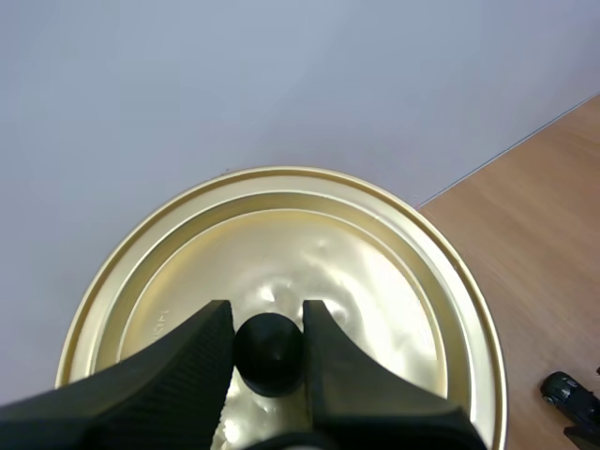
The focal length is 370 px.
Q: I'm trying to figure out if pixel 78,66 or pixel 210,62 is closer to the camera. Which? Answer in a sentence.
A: It looks like pixel 78,66 is nearer.
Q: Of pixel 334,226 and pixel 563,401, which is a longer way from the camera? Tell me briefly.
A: Pixel 563,401.
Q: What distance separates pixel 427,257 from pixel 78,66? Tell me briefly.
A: Somewhere around 16.3 cm.
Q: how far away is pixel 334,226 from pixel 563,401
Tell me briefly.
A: Roughly 27.5 cm.
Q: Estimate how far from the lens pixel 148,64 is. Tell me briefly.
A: About 16.1 cm.
